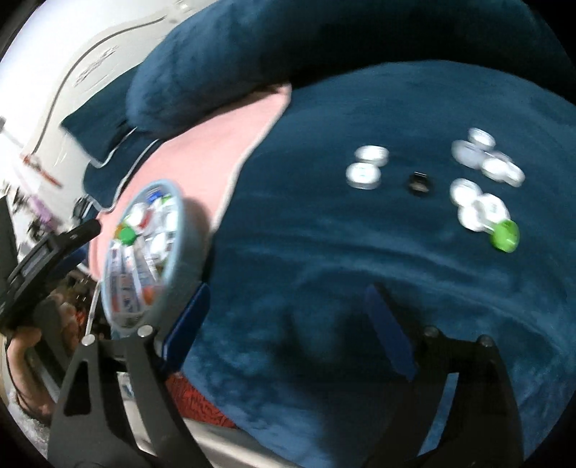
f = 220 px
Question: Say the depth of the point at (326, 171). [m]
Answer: 0.275 m

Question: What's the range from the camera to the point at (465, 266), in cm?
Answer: 15.7 cm

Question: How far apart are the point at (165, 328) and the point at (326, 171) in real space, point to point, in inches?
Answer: 10.0 in

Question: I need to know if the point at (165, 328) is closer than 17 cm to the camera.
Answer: yes

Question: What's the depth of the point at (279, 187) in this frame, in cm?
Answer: 29.6 cm

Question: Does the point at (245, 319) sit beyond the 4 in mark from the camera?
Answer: yes

